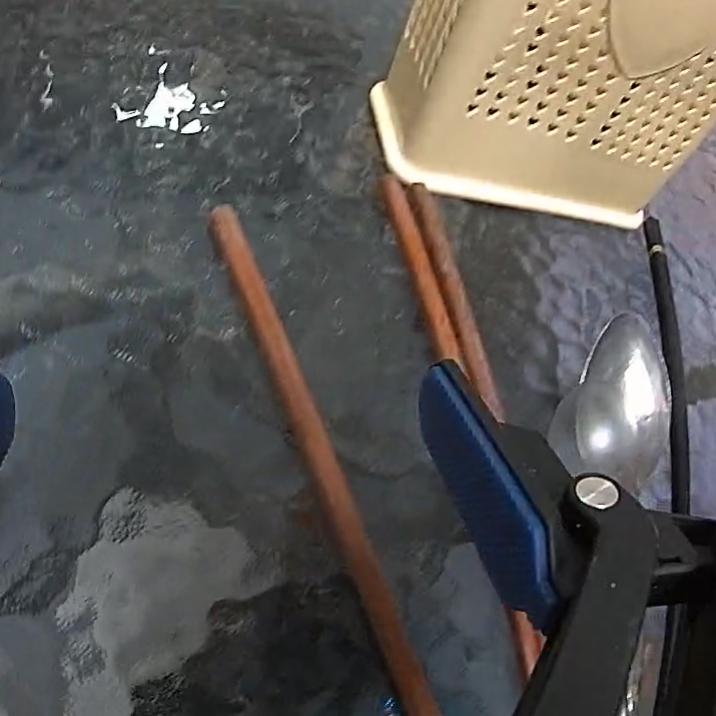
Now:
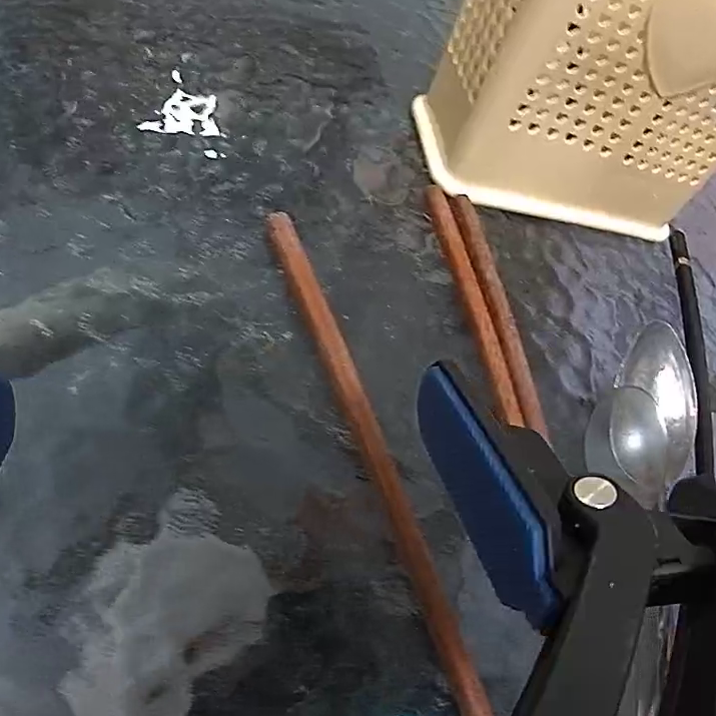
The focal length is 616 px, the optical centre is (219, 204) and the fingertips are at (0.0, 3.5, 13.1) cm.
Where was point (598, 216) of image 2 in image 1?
[566, 203]
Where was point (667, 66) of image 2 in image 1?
[633, 46]
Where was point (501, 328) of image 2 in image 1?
[457, 322]
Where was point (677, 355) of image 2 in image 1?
[649, 348]
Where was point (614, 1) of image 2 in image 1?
out of view
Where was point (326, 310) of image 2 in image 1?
[269, 306]
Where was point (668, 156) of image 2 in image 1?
[638, 140]
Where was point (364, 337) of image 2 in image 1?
[312, 333]
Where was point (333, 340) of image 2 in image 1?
[276, 337]
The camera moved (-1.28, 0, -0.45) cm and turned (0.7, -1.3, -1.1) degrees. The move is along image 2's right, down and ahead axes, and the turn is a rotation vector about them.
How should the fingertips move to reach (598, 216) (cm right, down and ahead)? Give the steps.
In image 1: (566, 203)
Lens distortion: too large to triangulate
Estimated depth ≈ 22.4 cm
Right of the camera ≈ 16.0 cm
Down from the camera ≈ 0.5 cm
From the fingertips = (right, down, depth) − fingertips = (16.0, 0.5, 22.4) − (0.0, 3.5, 13.1) = (16.0, -3.0, 9.3) cm
Between the fingers? no
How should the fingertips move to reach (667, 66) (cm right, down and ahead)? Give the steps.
In image 1: (633, 46)
Lens distortion: too large to triangulate
Estimated depth ≈ 16.6 cm
Right of the camera ≈ 15.4 cm
Down from the camera ≈ -4.7 cm
From the fingertips = (right, down, depth) − fingertips = (15.4, -4.7, 16.6) − (0.0, 3.5, 13.1) = (15.4, -8.2, 3.5) cm
Between the fingers? no
